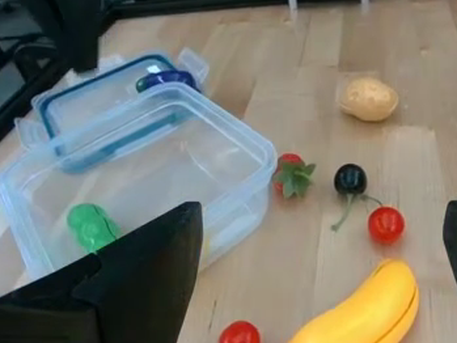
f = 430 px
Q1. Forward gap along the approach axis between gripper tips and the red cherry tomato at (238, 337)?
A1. 3.8 inches

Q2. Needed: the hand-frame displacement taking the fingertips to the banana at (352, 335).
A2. 1.2 inches to the right, 4.6 inches down, 3.3 inches forward

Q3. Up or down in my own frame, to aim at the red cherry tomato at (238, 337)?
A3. down

